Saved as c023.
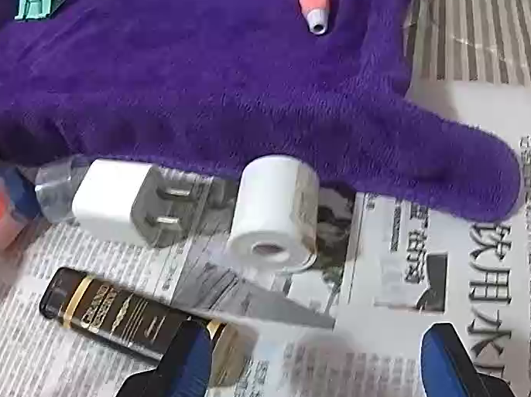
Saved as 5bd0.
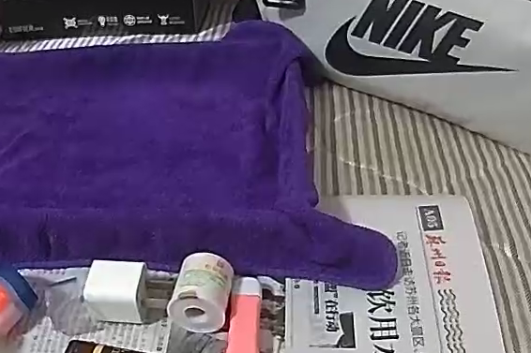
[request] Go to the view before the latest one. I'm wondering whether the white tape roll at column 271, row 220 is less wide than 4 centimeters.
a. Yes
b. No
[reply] a
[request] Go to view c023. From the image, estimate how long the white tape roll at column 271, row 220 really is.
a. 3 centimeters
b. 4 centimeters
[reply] b
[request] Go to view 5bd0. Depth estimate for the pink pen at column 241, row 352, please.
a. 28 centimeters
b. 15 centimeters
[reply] a
